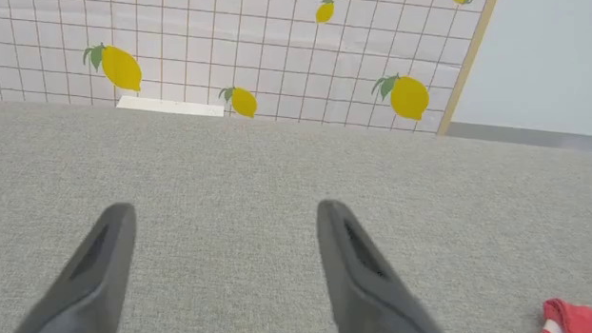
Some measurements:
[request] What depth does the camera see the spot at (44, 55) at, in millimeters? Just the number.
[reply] 875
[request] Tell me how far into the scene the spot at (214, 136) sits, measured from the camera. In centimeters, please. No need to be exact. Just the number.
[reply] 41
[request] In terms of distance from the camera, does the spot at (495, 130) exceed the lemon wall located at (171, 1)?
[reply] yes
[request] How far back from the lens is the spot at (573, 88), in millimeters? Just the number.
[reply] 1249
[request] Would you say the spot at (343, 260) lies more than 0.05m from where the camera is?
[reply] yes
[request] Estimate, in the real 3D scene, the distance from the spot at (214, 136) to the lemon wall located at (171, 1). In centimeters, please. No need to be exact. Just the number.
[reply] 55
